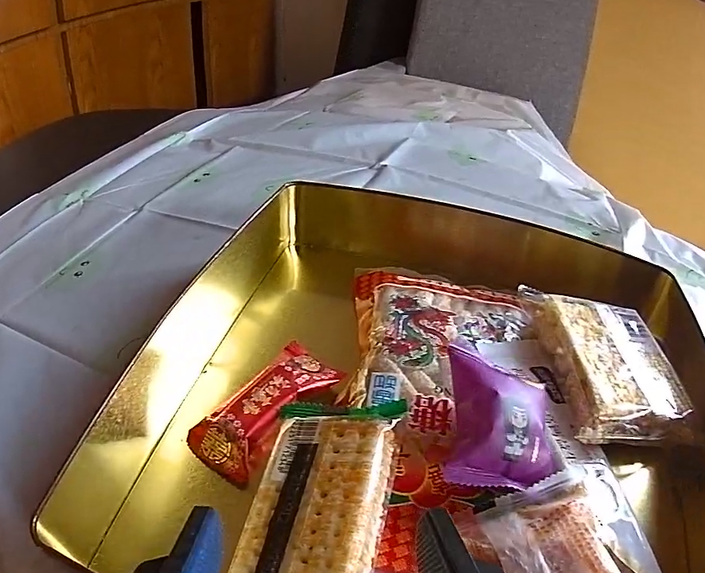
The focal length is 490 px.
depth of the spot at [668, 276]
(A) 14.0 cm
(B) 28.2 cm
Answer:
B
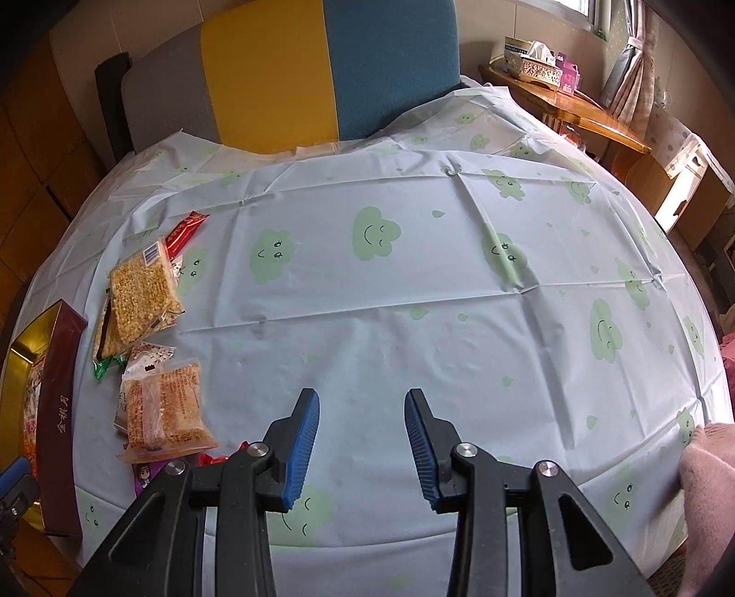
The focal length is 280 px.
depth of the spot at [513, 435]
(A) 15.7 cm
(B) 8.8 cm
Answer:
A
